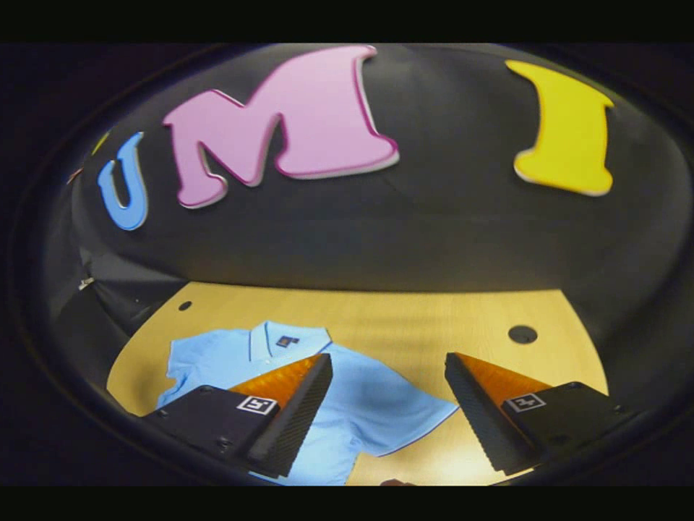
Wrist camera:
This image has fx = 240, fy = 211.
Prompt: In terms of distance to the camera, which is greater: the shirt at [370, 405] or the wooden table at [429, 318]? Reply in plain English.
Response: That's the wooden table.

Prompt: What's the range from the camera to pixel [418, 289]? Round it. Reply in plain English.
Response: The depth is 19 inches.

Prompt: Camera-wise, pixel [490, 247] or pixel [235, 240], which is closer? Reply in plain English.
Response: Looks like pixel [490, 247].

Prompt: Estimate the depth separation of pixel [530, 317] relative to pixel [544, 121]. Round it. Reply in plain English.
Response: Estimated 7 inches.

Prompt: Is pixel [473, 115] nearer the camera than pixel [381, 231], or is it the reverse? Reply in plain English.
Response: I'd say pixel [473, 115].

